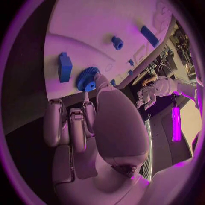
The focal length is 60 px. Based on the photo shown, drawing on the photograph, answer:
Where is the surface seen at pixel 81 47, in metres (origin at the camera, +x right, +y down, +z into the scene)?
(-0.026, -0.060, 0.062)

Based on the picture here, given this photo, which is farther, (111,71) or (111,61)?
(111,71)

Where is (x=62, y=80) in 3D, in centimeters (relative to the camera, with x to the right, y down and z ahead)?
(-4.5, -2.1, 5.6)

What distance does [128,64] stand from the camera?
0.649ft

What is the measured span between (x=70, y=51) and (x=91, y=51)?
0.032 meters

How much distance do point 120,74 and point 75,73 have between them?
0.669ft

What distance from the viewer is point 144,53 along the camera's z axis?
16.7 centimetres

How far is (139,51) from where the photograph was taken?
0.139m

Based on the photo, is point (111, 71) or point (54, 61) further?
point (111, 71)

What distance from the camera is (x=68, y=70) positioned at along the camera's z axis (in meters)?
0.052

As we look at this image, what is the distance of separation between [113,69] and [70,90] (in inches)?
5.55

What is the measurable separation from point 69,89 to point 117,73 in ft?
0.585

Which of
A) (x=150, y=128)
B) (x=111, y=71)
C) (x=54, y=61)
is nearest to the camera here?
(x=54, y=61)

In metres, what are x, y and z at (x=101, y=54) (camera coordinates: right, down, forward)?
(0.002, -0.072, 0.095)

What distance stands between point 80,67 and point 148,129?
256.6 cm

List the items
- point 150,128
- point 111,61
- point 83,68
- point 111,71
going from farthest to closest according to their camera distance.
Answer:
point 150,128 → point 111,71 → point 111,61 → point 83,68

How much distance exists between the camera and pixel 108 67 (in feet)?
0.476

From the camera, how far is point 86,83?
10.8 centimetres

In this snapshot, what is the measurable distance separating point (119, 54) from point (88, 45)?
0.291 ft

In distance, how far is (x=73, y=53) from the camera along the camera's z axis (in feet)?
0.206

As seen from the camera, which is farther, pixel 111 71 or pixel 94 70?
pixel 111 71

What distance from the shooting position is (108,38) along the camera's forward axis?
64mm

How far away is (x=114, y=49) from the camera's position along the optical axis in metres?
0.091
